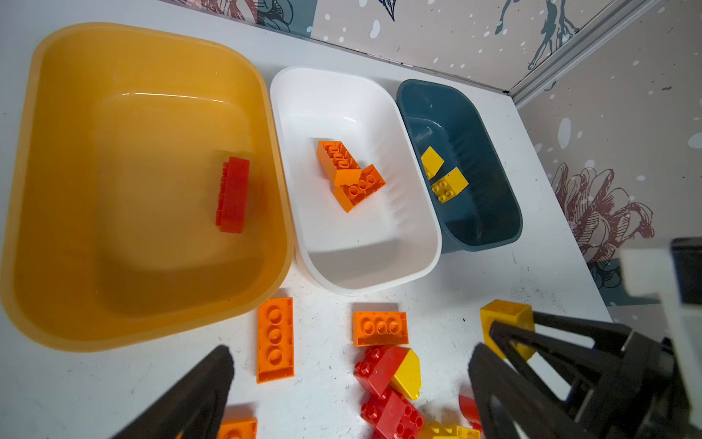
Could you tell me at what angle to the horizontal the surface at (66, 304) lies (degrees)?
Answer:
88
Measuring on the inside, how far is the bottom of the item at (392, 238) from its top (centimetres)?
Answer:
6.2
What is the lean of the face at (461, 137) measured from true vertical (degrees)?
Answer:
8
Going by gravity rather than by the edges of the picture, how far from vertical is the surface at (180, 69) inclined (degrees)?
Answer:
10
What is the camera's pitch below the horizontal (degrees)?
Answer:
58
